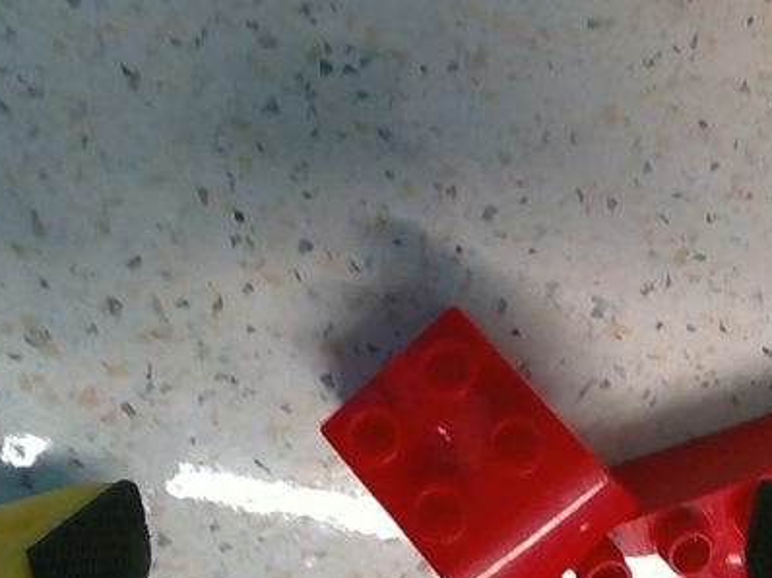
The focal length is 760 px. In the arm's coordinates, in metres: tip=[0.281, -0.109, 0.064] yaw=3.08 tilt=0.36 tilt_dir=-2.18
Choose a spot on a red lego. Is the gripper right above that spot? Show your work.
Red lego: pixel (468, 462)
Spot straight below the gripper: (411, 425)
Error right in the image ≈ 0.008 m
Error up in the image ≈ -0.005 m
Image right, in the arm's axes = (cos(yaw), sin(yaw)) = (cos(3.08), sin(3.08)) = (-0.998, 0.062)
Image up, in the arm's axes = (-sin(yaw), cos(yaw)) = (-0.062, -0.998)
Move = error right × image right + error up × image up = 0.008 × (-0.998, 0.062) + (-0.005) × (-0.062, -0.998) = (-0.008, 0.005) m
Target = tip + move = (0.281, -0.109) + (-0.008, 0.005) = (0.273, -0.104) m
Length of the move = √((-0.008)² + 0.005²) = 0.009 m
Lined up (within 0.02 m)? 0.009 < 0.02, so yes
